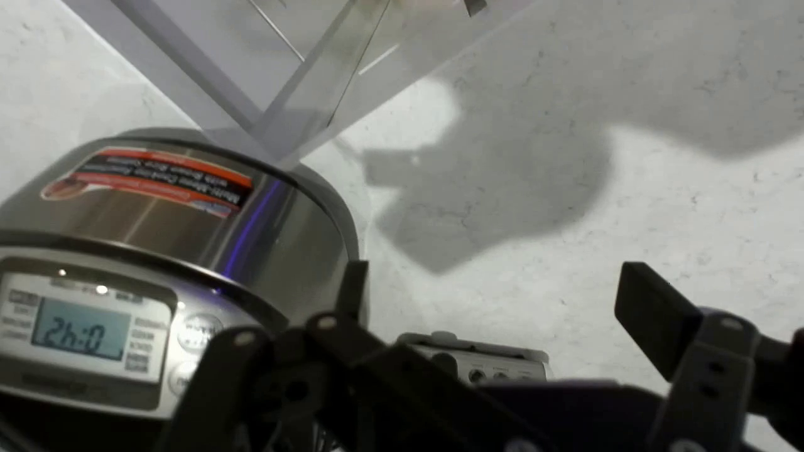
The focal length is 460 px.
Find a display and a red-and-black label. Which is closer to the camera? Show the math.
Display: at (78, 333), depth ≈ 21.5 cm
Red-and-black label: at (151, 179), depth ≈ 25.9 cm
Compare the depths: 21.5 < 25.9
Closer: display
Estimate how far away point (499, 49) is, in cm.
28.2
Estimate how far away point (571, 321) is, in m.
0.433
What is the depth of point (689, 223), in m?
0.350
